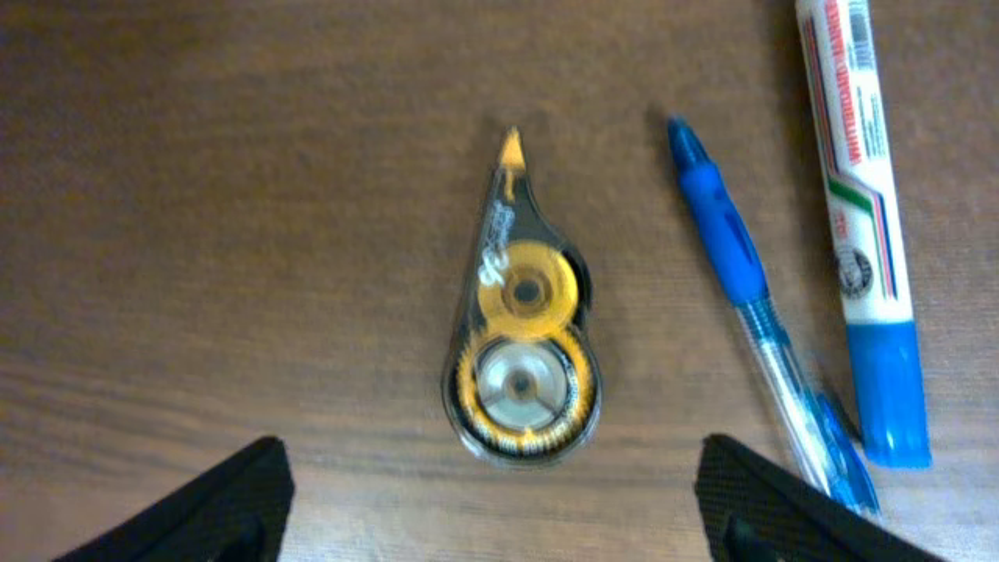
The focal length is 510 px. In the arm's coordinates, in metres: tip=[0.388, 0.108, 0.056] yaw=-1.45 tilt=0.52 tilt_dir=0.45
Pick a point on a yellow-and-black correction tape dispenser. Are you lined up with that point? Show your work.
Yellow-and-black correction tape dispenser: at (522, 373)
Going straight down, the gripper lands at: (531, 403)
Offset right in the image ≈ -0.002 m
Offset up in the image ≈ 0.008 m
Image right, in the arm's axes = (cos(yaw), sin(yaw)) = (cos(-1.45), sin(-1.45)) = (0.121, -0.993)
Image up, in the arm's axes = (-sin(yaw), cos(yaw)) = (0.993, 0.121)
Move = offset right * image right + offset up * image up = -0.002 * (0.121, -0.993) + 0.008 * (0.993, 0.121) = (0.008, 0.003) m
New position = tip + move = (0.388, 0.108) + (0.008, 0.003) = (0.396, 0.111) m
Distance to move = sqrt(0.008^2 + 0.003^2) = 0.009 m
Lined up (within 0.02 m)? 0.009 < 0.02, so yes
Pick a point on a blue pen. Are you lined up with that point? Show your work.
Blue pen: at (834, 470)
Going straight down, the gripper lands at: (531, 403)
Offset right in the image ≈ 0.084 m
Offset up in the image ≈ -0.016 m
Image right, in the arm's axes = (cos(yaw), sin(yaw)) = (cos(-1.45), sin(-1.45)) = (0.121, -0.993)
Image up, in the arm's axes = (-sin(yaw), cos(yaw)) = (0.993, 0.121)
Move = offset right * image right + offset up * image up = 0.084 * (0.121, -0.993) + (-0.016) * (0.993, 0.121) = (-0.006, -0.085) m
New position = tip + move = (0.388, 0.108) + (-0.006, -0.085) = (0.382, 0.023) m
Distance to move = sqrt((-0.006)^2 + (-0.085)^2) = 0.085 m
Lined up (within 0.02 m)? 0.085 >= 0.02, so no
